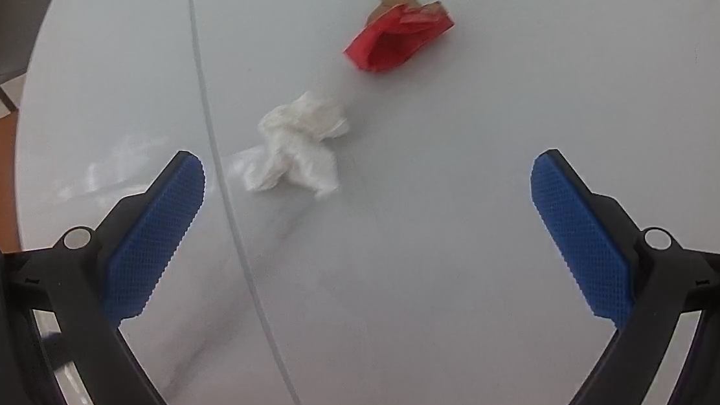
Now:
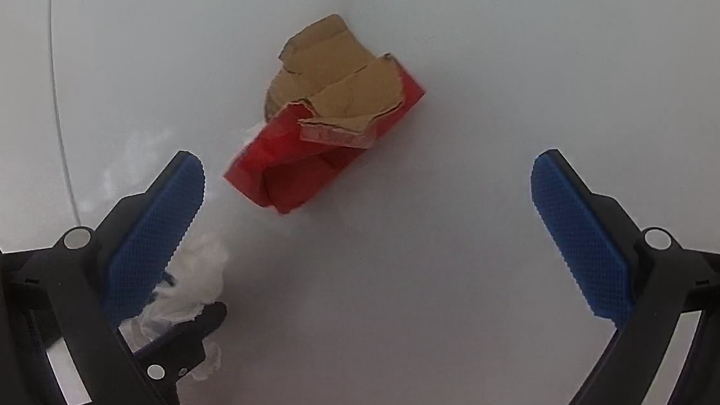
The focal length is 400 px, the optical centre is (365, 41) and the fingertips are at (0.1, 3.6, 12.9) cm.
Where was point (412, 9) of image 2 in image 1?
out of view
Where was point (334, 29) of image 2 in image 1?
out of view
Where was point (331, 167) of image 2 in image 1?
[400, 57]
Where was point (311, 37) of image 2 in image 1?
out of view
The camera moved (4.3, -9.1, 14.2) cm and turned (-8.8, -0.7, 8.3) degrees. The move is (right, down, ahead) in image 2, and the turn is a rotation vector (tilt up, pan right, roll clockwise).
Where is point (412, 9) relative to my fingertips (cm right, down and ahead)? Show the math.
Match in image 1: out of view, so can't triangulate
Depth by eye ≈ 18.5 cm
Right of the camera = (x − centre x) × depth / focal length = (412 − 365) × 18.5 / 400 = 2.2 cm
Down from the camera = (y − centre y) × depth / focal length = (9 − 41) × 18.5 / 400 = -1.5 cm
Offset = (right, down, depth) − fingertips = (2.2, -1.5, 18.5) − (0.1, 3.6, 12.9) = (2.1, -5.1, 5.6) cm
Between the fingers? no
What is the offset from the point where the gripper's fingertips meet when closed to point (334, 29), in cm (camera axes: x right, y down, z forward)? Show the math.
Match in image 1: out of view, so can't triangulate
Depth by eye ≈ 17.9 cm
Right of the camera = (x − centre x) × depth / focal length = (334 − 365) × 17.9 / 400 = -1.4 cm
Down from the camera = (y − centre y) × depth / focal length = (29 − 41) × 17.9 / 400 = -0.5 cm
Offset = (right, down, depth) − fingertips = (-1.4, -0.5, 17.9) − (0.1, 3.6, 12.9) = (-1.5, -4.1, 5.0) cm
Between the fingers? no
